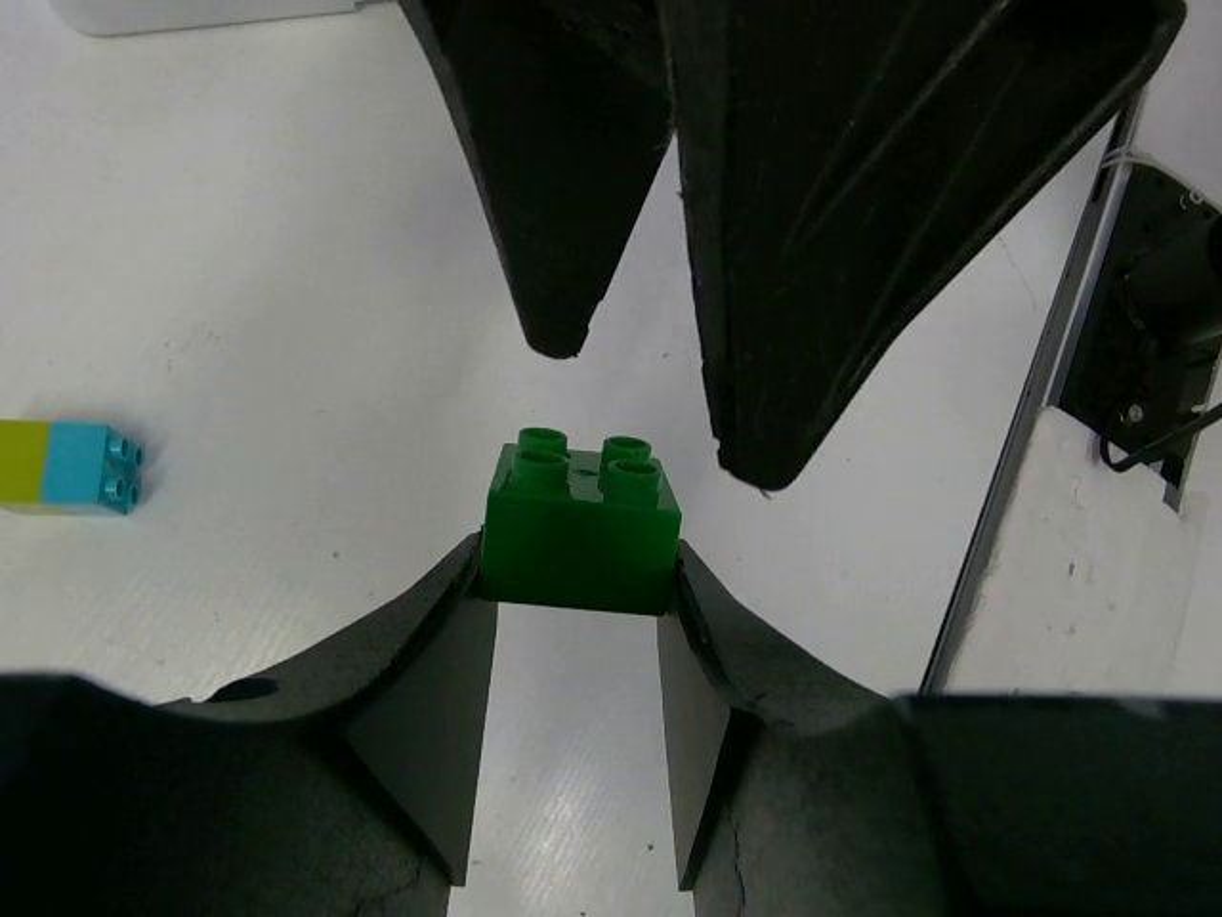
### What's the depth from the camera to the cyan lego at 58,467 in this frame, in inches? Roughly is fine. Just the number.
11

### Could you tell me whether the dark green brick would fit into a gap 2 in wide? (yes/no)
yes

